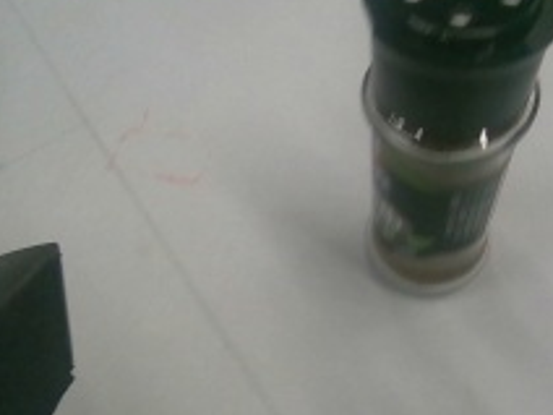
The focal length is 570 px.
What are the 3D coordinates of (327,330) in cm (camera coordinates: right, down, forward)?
(1.7, 4.1, 18.8)

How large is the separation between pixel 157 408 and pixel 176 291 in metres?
0.04

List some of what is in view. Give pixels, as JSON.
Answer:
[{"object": "shaker", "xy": [447, 142]}]

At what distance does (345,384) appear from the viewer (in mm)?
177

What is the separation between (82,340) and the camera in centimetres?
19.9

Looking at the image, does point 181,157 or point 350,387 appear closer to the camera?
point 350,387

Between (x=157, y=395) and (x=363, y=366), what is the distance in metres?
0.07

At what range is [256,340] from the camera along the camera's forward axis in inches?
7.47

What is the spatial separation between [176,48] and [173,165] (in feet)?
0.24

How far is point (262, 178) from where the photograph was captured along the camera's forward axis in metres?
0.23

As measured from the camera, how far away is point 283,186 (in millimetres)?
225

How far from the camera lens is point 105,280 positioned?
8.34 inches

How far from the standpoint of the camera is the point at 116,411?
0.18 m

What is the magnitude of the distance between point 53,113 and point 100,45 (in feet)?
0.15

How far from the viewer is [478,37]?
0.399ft

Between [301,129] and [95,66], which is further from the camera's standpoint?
[95,66]

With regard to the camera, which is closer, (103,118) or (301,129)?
(301,129)

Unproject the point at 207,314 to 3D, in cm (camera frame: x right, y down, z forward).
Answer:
(-2.4, 3.8, 19.8)
